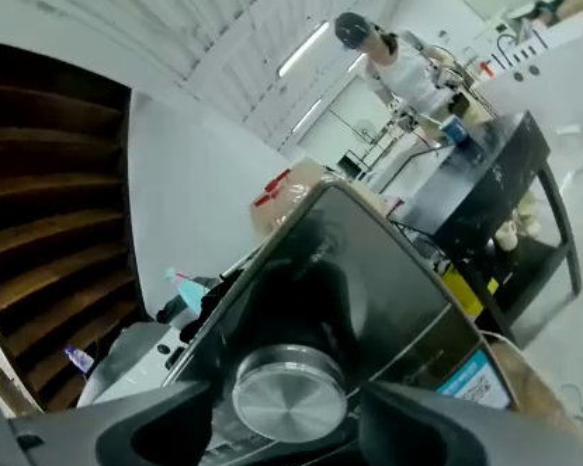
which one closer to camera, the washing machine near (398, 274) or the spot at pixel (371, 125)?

the washing machine near (398, 274)

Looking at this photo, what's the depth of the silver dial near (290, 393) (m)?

about 0.087 m

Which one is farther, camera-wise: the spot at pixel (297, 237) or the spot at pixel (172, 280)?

the spot at pixel (172, 280)

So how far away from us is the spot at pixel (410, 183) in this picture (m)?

about 0.845 m

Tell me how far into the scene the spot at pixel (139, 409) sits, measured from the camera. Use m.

about 0.040 m

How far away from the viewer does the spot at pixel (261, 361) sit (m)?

about 0.095 m

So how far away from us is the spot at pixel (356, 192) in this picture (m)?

about 0.099 m

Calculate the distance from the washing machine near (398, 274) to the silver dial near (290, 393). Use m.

about 0.081 m

